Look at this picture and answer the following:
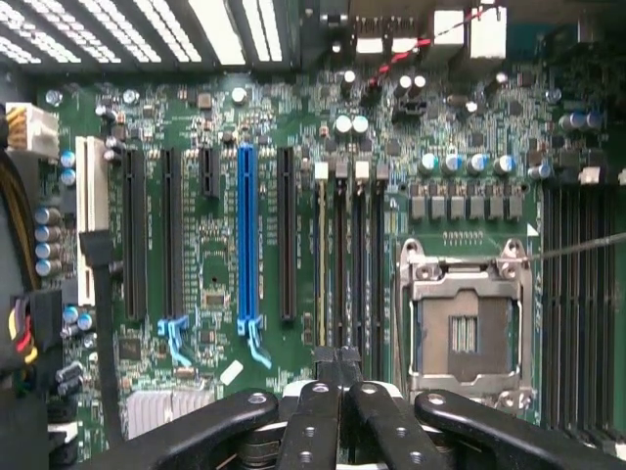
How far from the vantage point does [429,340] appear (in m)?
0.207

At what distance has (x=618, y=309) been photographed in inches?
8.24

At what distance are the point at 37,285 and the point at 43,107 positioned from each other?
0.318 feet

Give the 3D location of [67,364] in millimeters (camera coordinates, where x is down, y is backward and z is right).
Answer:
(69, -210, -135)

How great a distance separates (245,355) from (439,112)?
0.170 meters

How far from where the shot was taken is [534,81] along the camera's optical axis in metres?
0.208

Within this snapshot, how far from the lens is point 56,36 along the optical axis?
0.169 m

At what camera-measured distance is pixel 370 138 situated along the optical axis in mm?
208

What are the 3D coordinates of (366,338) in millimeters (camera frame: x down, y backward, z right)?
(53, -208, 29)

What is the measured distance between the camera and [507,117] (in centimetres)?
20.9

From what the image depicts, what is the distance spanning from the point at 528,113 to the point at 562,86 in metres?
0.024

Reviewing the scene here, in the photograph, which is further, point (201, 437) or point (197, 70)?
point (197, 70)

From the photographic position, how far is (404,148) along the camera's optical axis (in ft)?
0.684

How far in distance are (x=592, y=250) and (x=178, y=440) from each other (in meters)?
0.224

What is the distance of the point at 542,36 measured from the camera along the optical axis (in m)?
0.202

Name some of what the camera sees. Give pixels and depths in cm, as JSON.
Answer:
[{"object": "open processor socket", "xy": [465, 323], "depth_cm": 20.7}]

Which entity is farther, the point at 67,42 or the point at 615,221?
the point at 615,221

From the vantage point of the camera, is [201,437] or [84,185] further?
[84,185]
